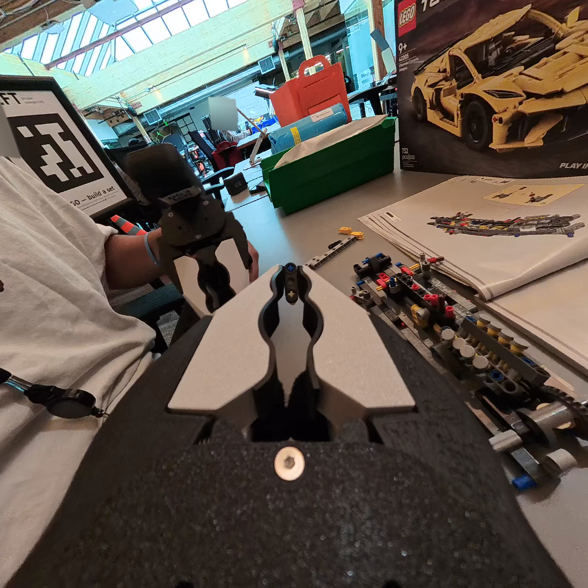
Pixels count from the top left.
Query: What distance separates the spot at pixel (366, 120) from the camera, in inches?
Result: About 19.6 in
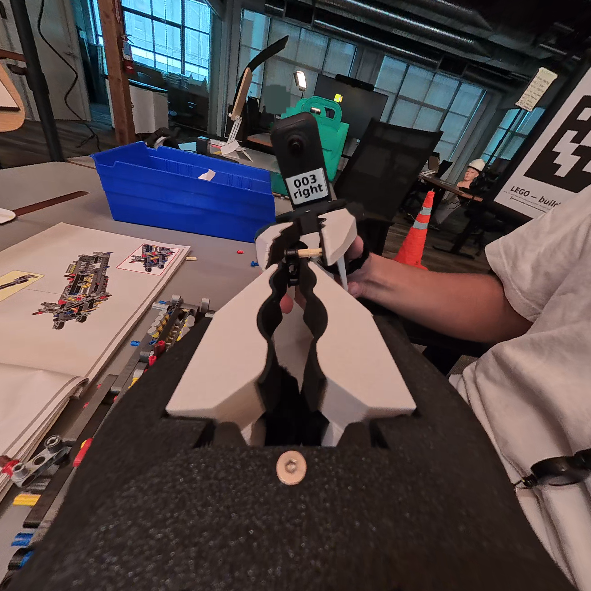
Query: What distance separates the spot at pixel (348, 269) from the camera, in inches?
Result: About 10.0 in
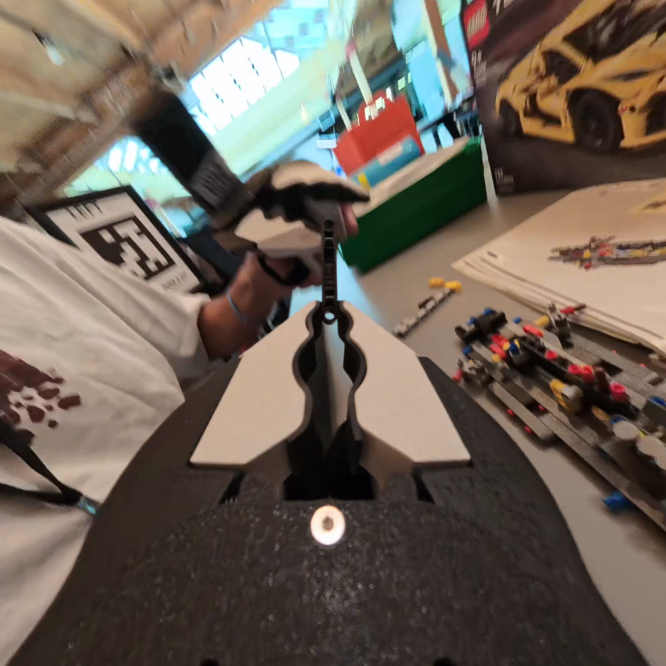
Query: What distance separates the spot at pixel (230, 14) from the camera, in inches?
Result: About 146.3 in
